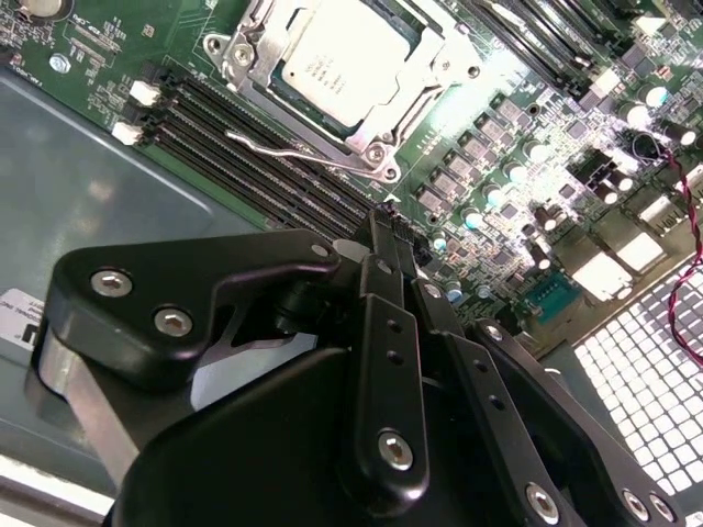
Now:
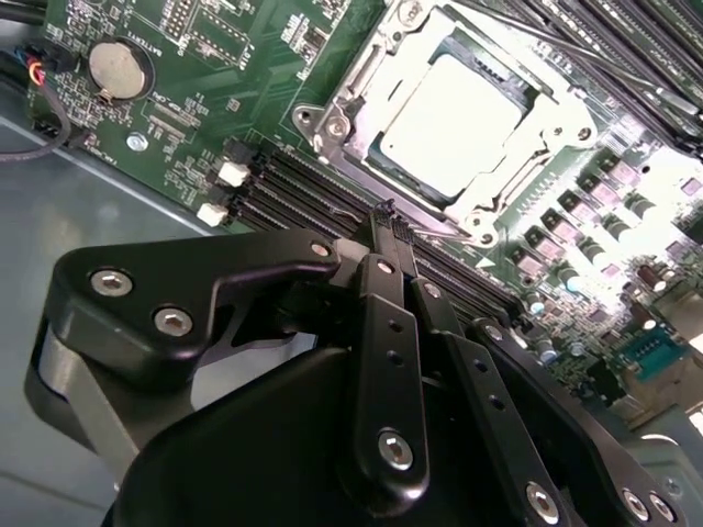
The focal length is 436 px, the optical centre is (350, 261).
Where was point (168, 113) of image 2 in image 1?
[88, 36]
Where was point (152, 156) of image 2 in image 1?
[75, 79]
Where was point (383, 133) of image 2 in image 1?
[284, 61]
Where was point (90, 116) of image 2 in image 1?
[14, 36]
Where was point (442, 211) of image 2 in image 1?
[343, 142]
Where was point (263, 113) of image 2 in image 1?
[176, 40]
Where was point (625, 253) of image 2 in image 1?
[521, 194]
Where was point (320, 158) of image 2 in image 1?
[228, 85]
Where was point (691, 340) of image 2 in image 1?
[573, 274]
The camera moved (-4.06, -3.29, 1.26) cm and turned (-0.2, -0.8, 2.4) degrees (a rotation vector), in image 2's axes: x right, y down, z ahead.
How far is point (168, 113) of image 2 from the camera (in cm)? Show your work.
Same point in image 1: (88, 36)
Lens distortion: small
Without the rotation = (88, 36) rotated by (0.2, 0.8, -2.4) degrees = (87, 47)
Parallax in x = 87 − 168 = -81 px
Pixels from centre = 87 − 350 = -263 px
Depth = (focal length × move right − pixels from centre × move ahead) ÷ parallax = (436 × (-4.06) − (-263) × 1.26) ÷ (-81) = (-1770.16 − (-331.38)) ÷ (-81) = -1438.78 ÷ (-81) = 17.8 cm
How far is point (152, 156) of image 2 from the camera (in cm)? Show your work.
Same point in image 1: (75, 79)
Lens distortion: small
Without the rotation = (75, 79) rotated by (0.2, 0.8, -2.4) degrees = (76, 90)
Parallax in x = 76 − 152 = -76 px
Pixels from centre = 76 − 350 = -274 px
Depth = (focal length × move right − pixels from centre × move ahead) ÷ parallax = (436 × (-4.06) − (-274) × 1.26) ÷ (-76) = (-1770.16 − (-345.24)) ÷ (-76) = -1424.92 ÷ (-76) = 18.7 cm
